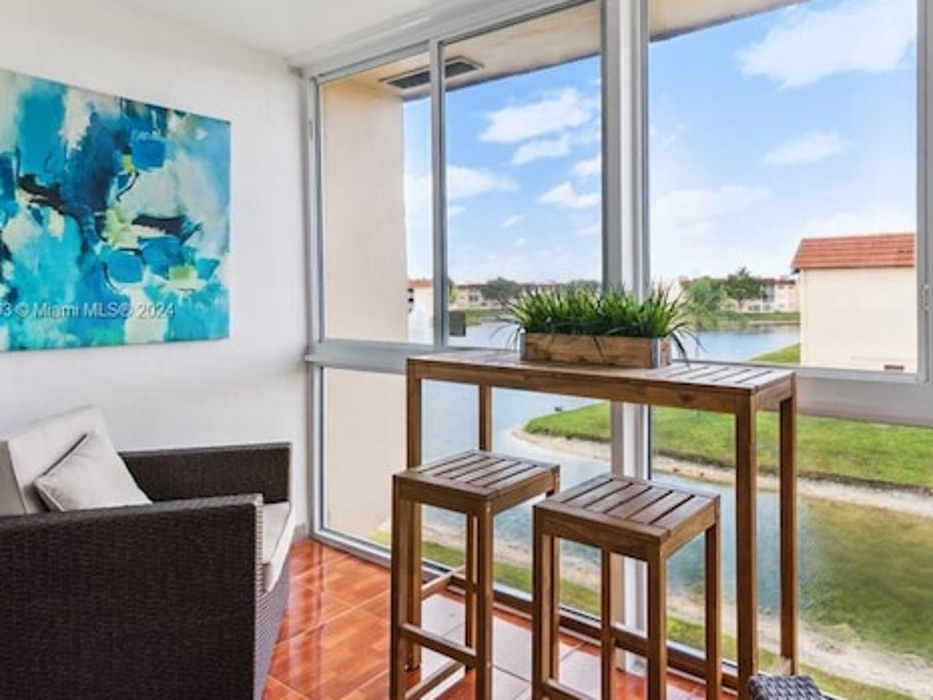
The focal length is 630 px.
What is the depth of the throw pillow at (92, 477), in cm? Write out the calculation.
Edge pixels: (35, 490), (142, 490)
Physical size ~ 34.9 cm
Apparent size = 142 - 35 = 107 px
Depth = focal length * physical size / apparent size = 630 * 34.9 / 107 = 205.5 cm
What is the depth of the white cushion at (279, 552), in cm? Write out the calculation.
Edge pixels: (271, 503), (272, 590)
Physical size ~ 31.9 cm
Apparent size = sqrt((272 - 271)**2 + (590 - 503)**2) = 87 px
Depth = focal length * physical size / apparent size = 630 * 31.9 / 87 = 231.0 cm
